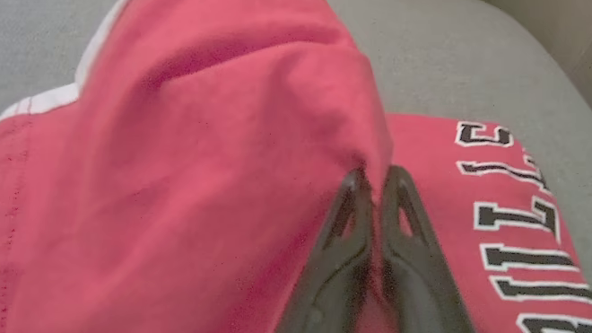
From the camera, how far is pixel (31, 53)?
Approx. 290 mm
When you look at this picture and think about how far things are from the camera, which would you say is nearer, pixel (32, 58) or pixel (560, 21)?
Pixel (32, 58)
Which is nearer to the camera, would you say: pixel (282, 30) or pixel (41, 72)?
Pixel (282, 30)
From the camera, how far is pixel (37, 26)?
Approx. 309 mm
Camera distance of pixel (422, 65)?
Approx. 330 mm
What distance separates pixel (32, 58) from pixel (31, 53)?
Approx. 6 mm
